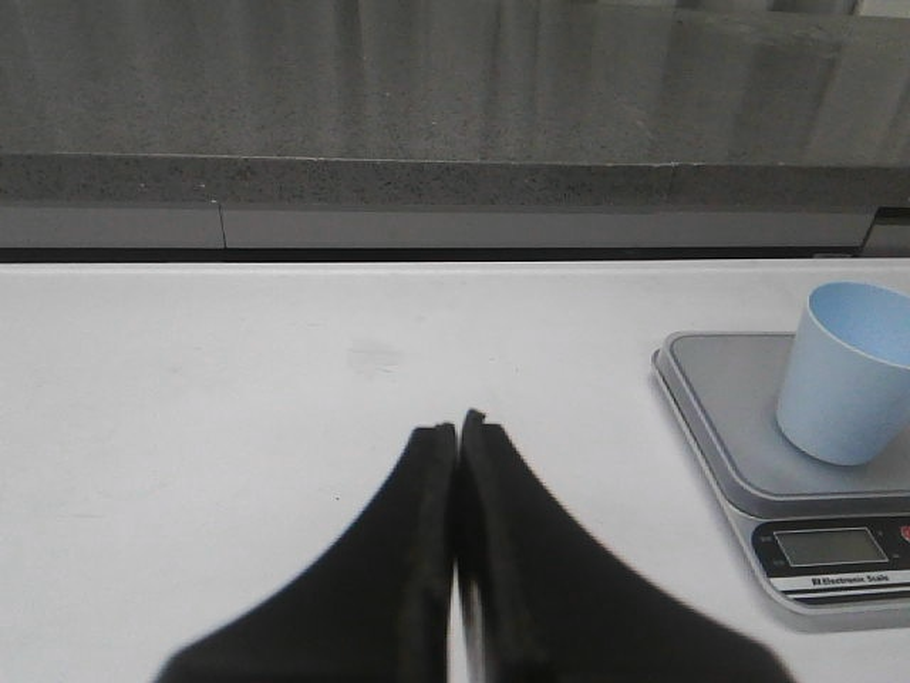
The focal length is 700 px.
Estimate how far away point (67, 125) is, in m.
0.528
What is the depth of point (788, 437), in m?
0.403
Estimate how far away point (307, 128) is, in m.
0.563
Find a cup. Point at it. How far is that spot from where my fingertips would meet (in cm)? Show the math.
Where the fingertips would meet: at (453, 512), depth ≈ 11.6 cm
Cup: at (845, 392), depth ≈ 36.0 cm
Ahead = object depth - fingertip depth = 36.0 - 11.6 = 24.4 cm
Right of the fingertips ≈ 19.8 cm
Down from the fingertips ≈ 0.7 cm
Straight-line distance = √(ahead² + right² + down²) = √(24.4² + 19.8² + 0.7²) = 31.4 cm
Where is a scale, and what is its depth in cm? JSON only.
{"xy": [819, 527], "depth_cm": 37.9}
